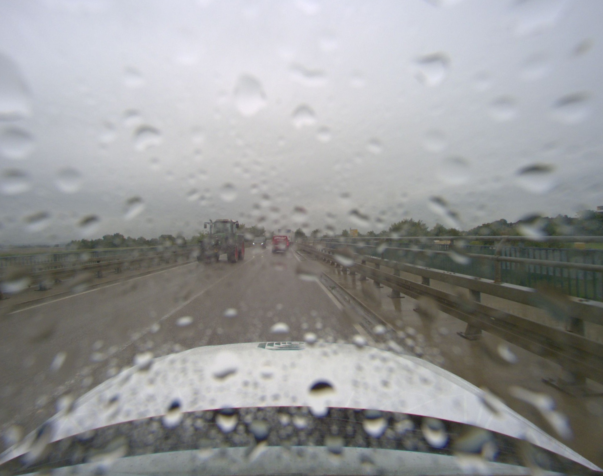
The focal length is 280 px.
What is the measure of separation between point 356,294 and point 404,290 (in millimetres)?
1658

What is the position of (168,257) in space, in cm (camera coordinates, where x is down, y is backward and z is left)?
(122, -1671, 823)

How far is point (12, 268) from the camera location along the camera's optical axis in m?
6.87

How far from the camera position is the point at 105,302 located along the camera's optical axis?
252 inches

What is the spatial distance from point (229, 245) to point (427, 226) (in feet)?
208

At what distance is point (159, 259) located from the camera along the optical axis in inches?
595

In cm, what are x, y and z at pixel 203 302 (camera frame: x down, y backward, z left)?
(148, -632, 228)

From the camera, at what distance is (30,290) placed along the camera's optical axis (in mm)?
7542

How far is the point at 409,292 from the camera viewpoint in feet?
17.7

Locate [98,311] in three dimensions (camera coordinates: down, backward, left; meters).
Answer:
(1.54, -5.56, 4.28)

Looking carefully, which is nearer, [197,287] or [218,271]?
[197,287]

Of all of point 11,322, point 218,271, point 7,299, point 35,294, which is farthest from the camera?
point 218,271

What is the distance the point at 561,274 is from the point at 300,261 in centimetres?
1260

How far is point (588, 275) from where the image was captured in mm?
5325

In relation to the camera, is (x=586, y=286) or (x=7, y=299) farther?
(x=7, y=299)

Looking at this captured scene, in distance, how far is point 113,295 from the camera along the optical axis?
24.0 feet

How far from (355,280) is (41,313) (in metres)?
8.11

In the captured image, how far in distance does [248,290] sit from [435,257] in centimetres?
638

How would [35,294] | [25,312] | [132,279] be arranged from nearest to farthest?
[25,312] → [35,294] → [132,279]

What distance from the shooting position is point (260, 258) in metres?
21.1

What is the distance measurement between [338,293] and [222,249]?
12.6m

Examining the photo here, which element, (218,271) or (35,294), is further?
(218,271)

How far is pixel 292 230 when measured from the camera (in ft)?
211
